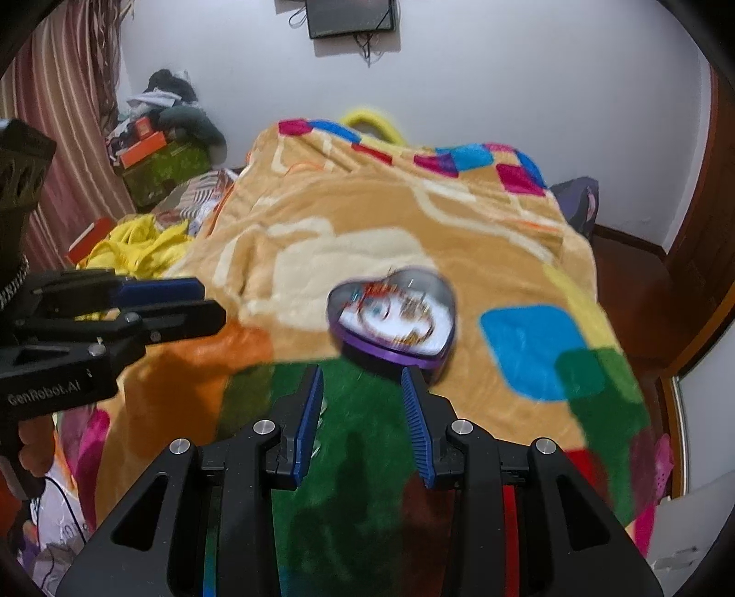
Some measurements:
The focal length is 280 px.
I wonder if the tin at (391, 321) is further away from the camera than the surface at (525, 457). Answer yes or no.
yes

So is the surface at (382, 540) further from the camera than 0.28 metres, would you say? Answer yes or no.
no

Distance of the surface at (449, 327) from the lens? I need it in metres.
Maybe 0.194 metres.

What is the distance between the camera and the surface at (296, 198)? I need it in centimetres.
Looks like 38.3 centimetres.

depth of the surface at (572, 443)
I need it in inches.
The camera is 5.3 inches from the surface at (572, 443).

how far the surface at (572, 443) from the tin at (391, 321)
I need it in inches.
Approximately 6.6 inches.

